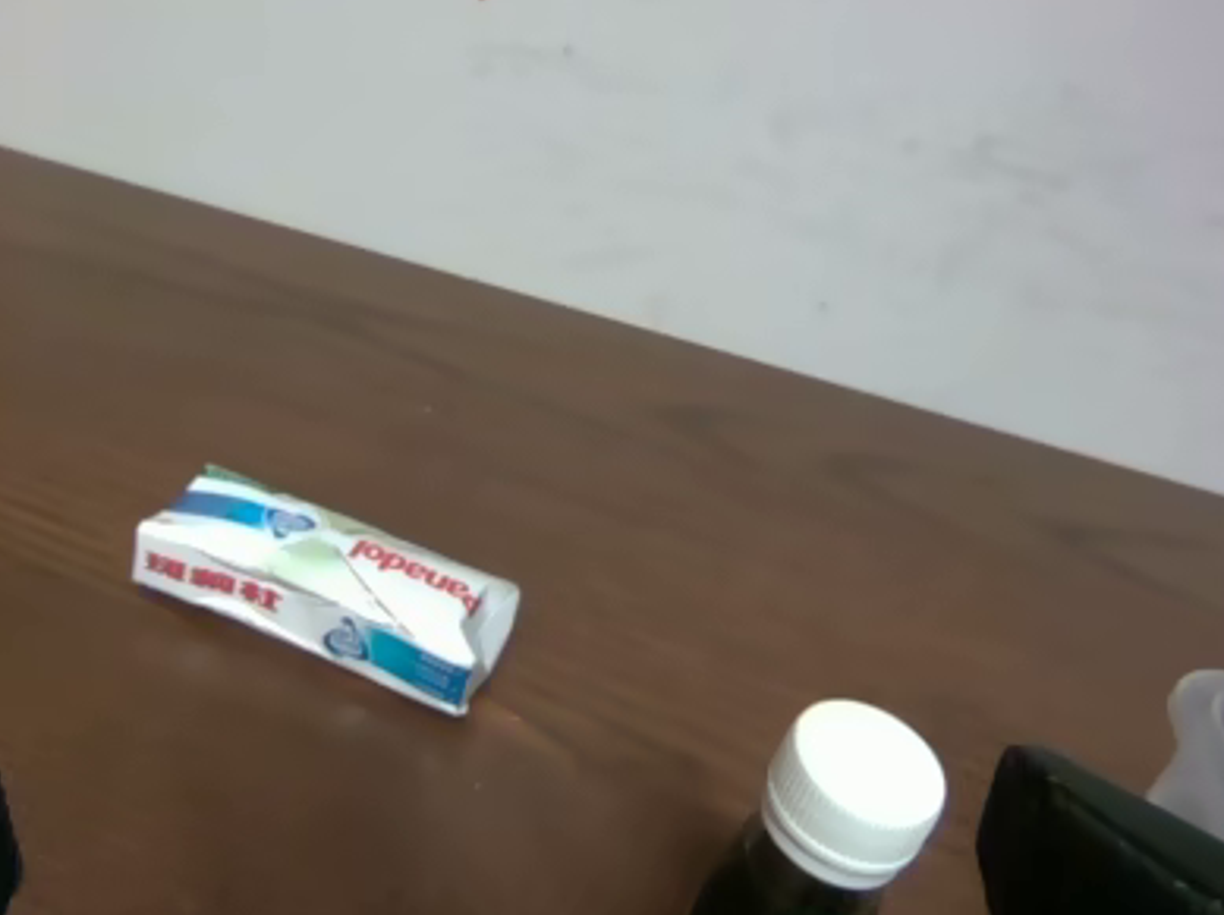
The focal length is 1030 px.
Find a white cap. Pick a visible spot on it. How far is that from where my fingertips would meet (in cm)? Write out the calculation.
Where the fingertips would meet: pixel (463, 804), depth: about 9.5 cm
White cap: pixel (854, 775), depth: about 18.5 cm
Forward = object depth - fingertip depth = 18.5 - 9.5 = 9.0 cm
Right of the fingertips: about 7.0 cm
Down from the fingertips: about 2.7 cm
Total distance = sqrt(forward^2 + right^2 + down^2) = sqrt(9.0^2 + 7.0^2 + 2.7^2) = 11.7 cm
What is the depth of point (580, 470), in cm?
47.0
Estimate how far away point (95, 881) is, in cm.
26.0
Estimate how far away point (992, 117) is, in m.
0.51
